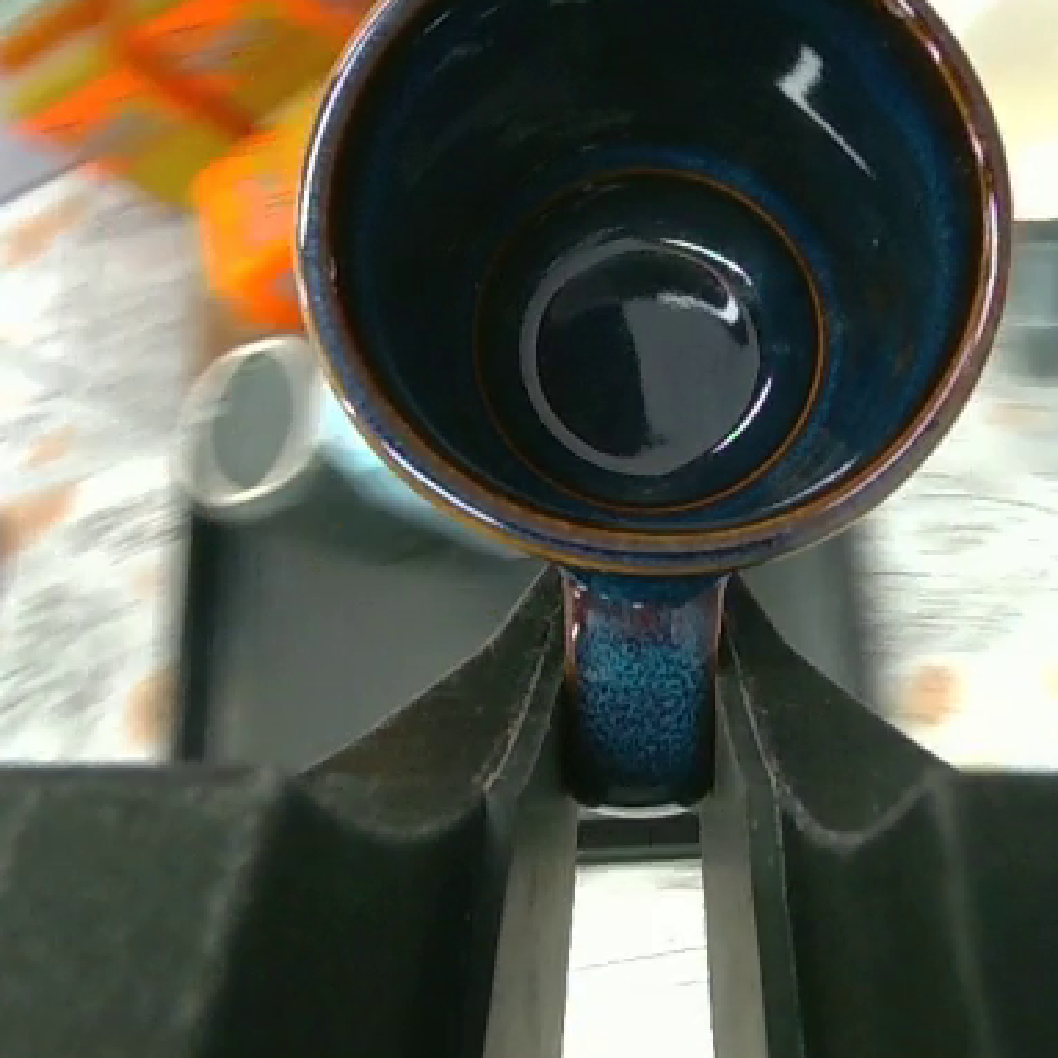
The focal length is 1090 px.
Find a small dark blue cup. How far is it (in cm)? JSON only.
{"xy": [656, 227], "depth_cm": 13.9}
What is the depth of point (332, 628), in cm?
51.1
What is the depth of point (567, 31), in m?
0.110
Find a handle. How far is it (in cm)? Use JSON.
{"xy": [642, 639], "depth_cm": 10.6}
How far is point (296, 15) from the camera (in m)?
0.501
